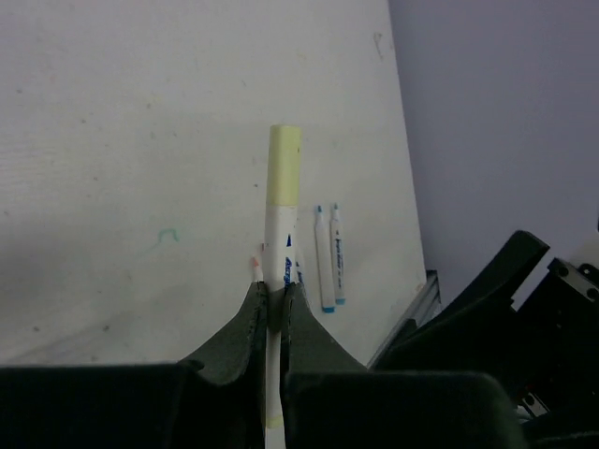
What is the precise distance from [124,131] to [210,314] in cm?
13.2

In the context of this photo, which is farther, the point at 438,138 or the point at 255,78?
the point at 438,138

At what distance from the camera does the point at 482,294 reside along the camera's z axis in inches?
9.31

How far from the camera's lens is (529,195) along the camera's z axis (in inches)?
25.43

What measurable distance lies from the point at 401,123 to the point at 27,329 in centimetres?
62.4

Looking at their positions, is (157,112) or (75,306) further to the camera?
(157,112)

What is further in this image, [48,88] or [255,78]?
[255,78]

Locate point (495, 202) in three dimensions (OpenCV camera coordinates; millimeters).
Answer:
(354, -46, 676)

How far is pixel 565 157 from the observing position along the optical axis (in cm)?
60.7

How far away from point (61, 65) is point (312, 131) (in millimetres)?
248

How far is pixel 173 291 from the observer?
0.763 feet

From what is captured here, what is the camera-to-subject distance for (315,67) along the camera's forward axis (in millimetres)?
412

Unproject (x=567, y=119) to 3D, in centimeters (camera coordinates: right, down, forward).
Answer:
(43.2, -17.8, 59.4)

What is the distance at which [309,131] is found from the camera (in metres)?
0.389

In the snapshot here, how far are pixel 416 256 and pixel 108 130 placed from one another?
0.587 meters

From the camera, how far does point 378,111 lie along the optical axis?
22.44 inches

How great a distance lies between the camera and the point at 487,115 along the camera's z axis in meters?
0.652

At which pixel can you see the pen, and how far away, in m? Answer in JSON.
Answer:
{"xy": [279, 234], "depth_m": 0.140}
